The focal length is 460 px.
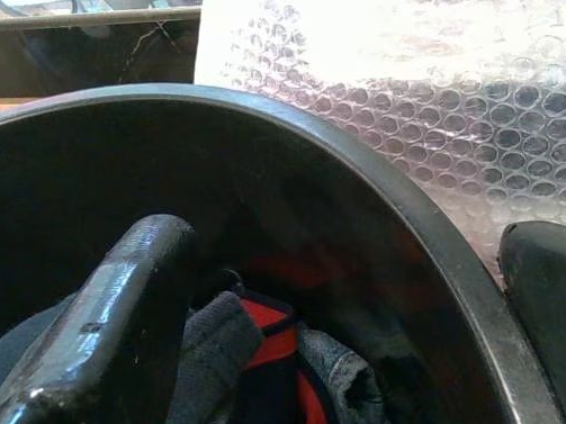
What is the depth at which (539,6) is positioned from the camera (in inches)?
5.00

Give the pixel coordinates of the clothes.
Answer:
(225, 367)

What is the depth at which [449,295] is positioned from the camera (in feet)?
0.34

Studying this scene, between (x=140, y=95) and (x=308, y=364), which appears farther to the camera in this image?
(x=308, y=364)

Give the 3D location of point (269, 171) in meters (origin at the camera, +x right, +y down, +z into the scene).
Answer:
(-0.005, -0.015, 0.166)

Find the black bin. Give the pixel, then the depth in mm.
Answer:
[415, 207], 120 mm

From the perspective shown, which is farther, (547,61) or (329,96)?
(329,96)

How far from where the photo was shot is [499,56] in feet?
0.45

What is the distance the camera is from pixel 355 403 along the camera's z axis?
0.22 metres

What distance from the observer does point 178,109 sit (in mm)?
167

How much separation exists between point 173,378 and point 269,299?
0.495 ft

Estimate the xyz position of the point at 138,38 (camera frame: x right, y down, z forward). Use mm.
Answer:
(-126, -152, 398)

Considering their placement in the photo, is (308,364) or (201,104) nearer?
(201,104)

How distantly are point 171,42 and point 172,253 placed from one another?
35.1 centimetres

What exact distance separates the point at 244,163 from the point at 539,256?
0.11m

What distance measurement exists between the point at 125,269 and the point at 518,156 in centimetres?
13.7

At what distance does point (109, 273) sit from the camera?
0.241 feet

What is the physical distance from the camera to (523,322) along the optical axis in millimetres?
92

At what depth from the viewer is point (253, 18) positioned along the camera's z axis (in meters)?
0.18
